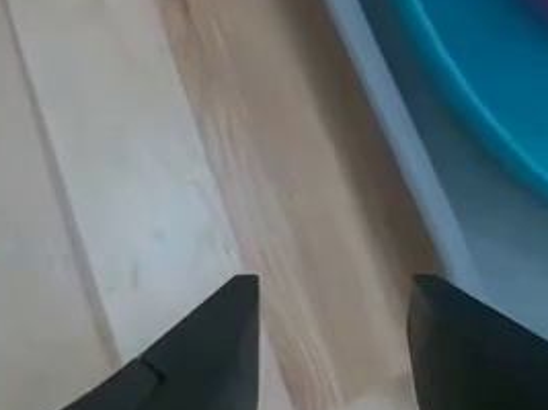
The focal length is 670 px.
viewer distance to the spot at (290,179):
8.7 in
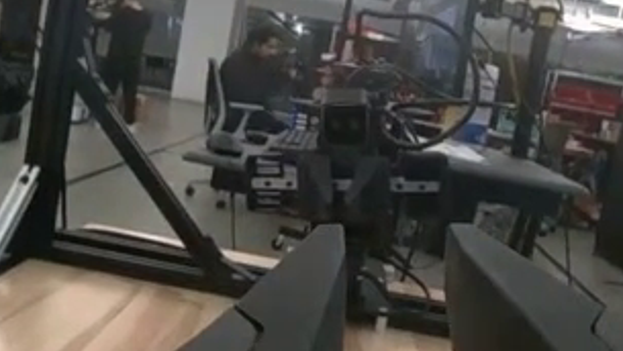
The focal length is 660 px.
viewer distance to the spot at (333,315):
3.2 in
